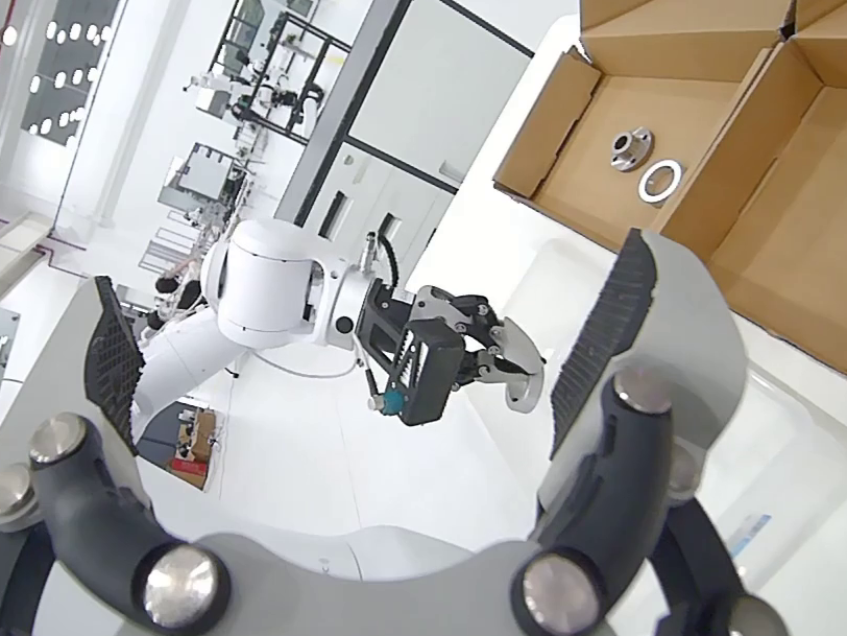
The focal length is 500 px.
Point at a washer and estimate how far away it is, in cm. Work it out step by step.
Position in the image: (658, 165)
Edge pixels: (641, 199), (678, 162)
Size in the image = sqrt((678 - 641)^2 + (199 - 162)^2) = 52 px
Real size: about 5.3 cm
Distance = focal length * real size / size in the image = 500 * 5.3 / 52 = 51.0 cm
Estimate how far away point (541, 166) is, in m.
0.72
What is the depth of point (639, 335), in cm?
7.9
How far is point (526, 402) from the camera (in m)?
0.42
